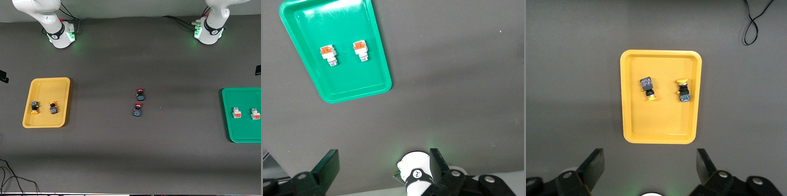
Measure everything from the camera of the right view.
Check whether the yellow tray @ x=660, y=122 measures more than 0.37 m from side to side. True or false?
false
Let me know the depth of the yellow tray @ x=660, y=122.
0.598 m
